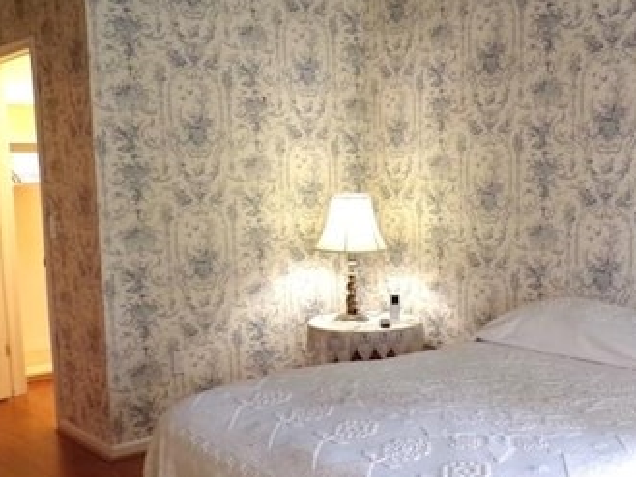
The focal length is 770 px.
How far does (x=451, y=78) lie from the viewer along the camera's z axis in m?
3.75

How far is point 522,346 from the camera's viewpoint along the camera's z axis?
118 inches

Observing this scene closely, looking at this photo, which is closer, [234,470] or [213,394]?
[234,470]

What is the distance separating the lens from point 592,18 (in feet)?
10.2

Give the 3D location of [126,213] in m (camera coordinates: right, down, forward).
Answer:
(-0.85, -0.11, 3.56)

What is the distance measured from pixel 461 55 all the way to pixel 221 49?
3.75ft

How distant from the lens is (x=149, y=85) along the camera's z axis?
3.60 m

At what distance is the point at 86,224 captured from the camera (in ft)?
11.8

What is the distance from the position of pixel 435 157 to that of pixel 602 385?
173cm

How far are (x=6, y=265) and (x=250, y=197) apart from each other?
1657 mm

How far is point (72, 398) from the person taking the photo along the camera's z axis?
391cm

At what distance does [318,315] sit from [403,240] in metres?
0.62

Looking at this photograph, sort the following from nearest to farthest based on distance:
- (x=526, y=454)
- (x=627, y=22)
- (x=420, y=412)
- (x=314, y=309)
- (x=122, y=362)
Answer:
1. (x=526, y=454)
2. (x=420, y=412)
3. (x=627, y=22)
4. (x=122, y=362)
5. (x=314, y=309)

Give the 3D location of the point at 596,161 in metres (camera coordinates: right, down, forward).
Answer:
(1.14, -0.32, 3.09)

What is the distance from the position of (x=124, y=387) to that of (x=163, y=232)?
0.73 meters

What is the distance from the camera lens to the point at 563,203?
127 inches

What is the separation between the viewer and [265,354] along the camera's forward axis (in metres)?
4.05

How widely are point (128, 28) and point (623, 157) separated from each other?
2.18m

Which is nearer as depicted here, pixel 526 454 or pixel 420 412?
pixel 526 454

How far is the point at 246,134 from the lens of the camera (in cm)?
390

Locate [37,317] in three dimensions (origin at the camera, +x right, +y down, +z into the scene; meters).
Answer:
(-1.87, 0.54, 5.32)

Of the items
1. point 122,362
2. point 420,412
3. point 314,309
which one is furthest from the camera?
point 314,309

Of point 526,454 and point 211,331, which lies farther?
point 211,331
